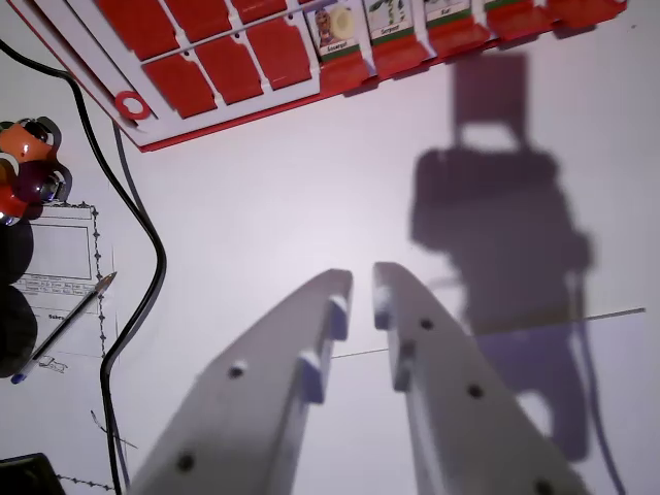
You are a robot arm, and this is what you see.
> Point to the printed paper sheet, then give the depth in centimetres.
(62,258), 27.8 centimeters
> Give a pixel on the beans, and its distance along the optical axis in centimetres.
This photo doesn't show any beans.
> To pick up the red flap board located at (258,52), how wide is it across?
2.7 centimeters or so.
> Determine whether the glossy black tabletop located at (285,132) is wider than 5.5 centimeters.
I can't tell, because I don't see any glossy black tabletop.
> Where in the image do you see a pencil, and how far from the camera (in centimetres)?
(67,322), 28.3 centimeters
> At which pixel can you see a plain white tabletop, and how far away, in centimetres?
(309,206), 24.3 centimeters
